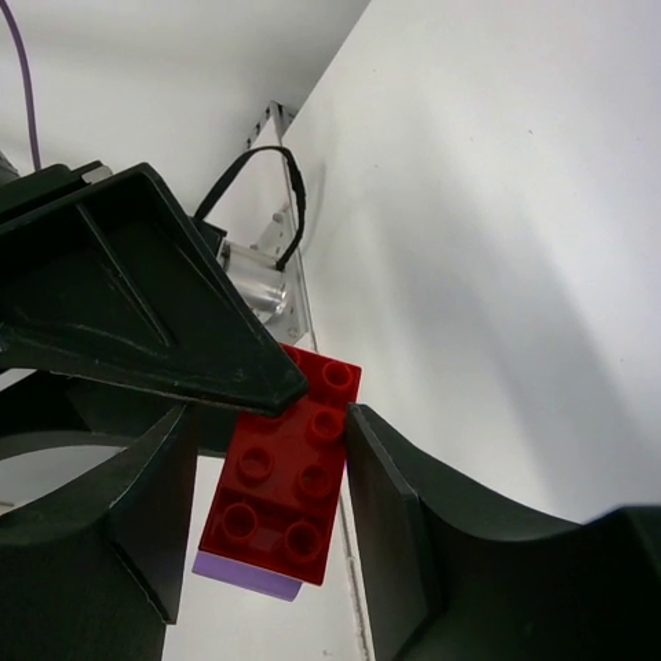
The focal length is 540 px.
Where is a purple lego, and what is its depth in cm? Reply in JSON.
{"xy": [233, 572], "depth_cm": 14.1}
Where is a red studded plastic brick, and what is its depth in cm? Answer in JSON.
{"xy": [273, 512], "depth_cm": 14.0}
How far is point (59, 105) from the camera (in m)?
0.80
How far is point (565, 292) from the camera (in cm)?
32.2
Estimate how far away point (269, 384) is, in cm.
14.6
